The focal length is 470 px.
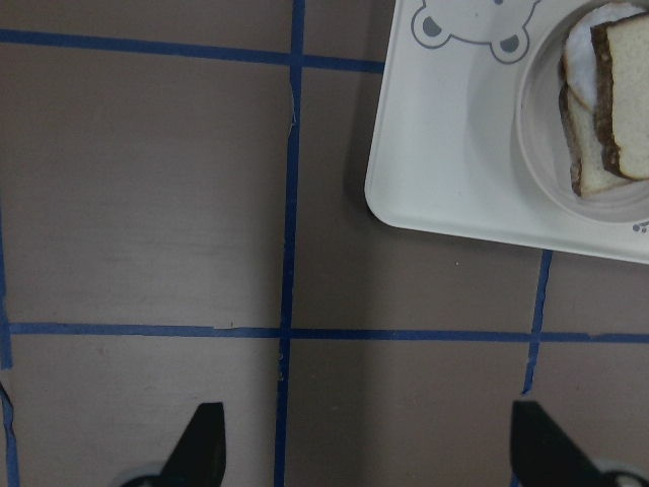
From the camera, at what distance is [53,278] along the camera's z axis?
1.316 feet

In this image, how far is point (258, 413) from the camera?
1.448 ft

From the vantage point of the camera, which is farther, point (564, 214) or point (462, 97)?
point (564, 214)

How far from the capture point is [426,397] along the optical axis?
45.5 centimetres

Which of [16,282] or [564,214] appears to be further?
[564,214]

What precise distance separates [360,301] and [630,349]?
281 mm

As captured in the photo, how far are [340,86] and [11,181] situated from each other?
0.28 m

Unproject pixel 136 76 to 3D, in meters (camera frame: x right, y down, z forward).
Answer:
(-0.154, -0.136, 0.380)

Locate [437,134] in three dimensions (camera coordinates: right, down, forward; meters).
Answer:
(0.096, -0.097, 0.411)

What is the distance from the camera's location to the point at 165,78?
0.38 metres

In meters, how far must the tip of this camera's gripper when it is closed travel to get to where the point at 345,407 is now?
0.30

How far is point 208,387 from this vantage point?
0.43 meters

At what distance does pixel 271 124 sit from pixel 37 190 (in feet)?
0.66

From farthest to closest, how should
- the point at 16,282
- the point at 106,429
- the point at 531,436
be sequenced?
the point at 106,429
the point at 16,282
the point at 531,436

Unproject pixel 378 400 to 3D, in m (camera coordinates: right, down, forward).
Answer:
(0.049, 0.149, 0.452)

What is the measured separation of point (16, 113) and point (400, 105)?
313 mm

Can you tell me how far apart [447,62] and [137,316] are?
0.35 m

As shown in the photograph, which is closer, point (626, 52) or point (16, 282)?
point (626, 52)

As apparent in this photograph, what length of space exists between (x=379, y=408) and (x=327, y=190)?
21.5cm

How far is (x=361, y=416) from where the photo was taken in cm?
45.3

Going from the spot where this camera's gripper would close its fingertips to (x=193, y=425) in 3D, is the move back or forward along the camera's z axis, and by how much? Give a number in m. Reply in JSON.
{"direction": "back", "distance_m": 0.030}

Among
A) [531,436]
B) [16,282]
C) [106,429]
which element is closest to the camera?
[531,436]

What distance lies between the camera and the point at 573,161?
1.366 feet

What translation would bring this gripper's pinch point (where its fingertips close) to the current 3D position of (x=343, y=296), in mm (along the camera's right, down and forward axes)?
(2, -11, 270)

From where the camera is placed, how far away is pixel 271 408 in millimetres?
442

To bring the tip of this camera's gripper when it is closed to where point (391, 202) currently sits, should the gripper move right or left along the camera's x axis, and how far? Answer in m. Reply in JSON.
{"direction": "right", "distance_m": 0.045}

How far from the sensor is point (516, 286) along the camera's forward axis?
1.462 ft
